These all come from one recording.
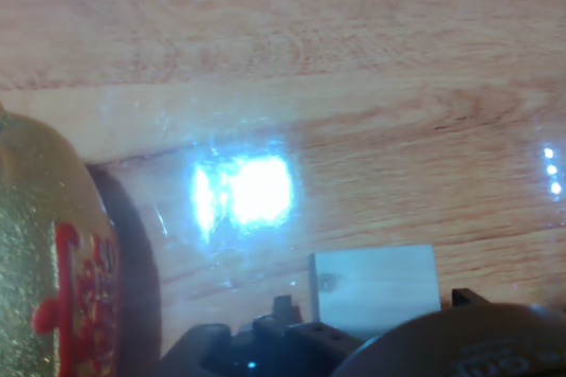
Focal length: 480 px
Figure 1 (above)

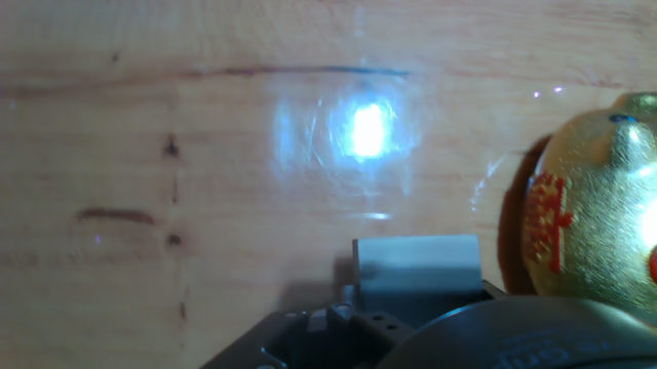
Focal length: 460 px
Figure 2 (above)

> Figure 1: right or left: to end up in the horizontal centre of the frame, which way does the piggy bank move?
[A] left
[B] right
B
